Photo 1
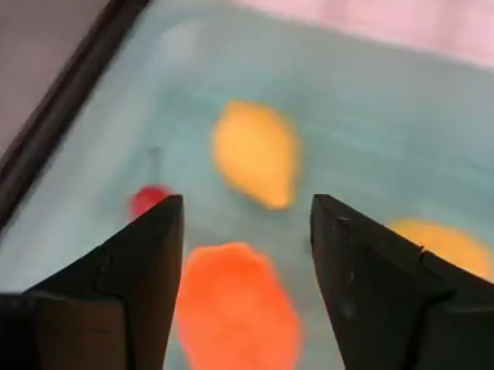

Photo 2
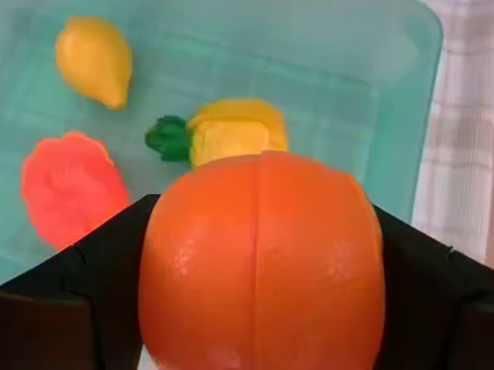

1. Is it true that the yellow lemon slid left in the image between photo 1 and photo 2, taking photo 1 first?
yes
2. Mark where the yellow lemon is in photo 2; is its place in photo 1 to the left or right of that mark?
right
